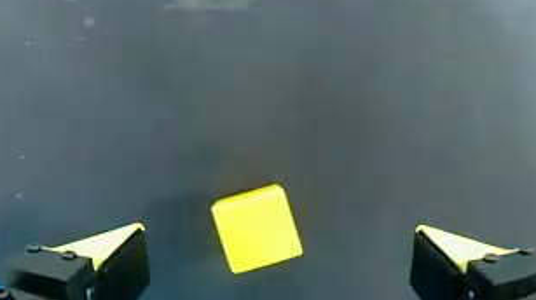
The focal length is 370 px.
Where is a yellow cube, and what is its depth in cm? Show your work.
Pixel: (257, 227)
Edges: (218, 241), (292, 218)
Size in the image = √((292 − 218)² + (241 − 218)²) = 77 px
True size ≈ 3.1 cm
Depth = focal length × true size / size in the image = 370 × 3.1 / 77 = 14.9 cm
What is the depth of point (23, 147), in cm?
16.6
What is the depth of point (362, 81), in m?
0.188
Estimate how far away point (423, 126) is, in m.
0.186
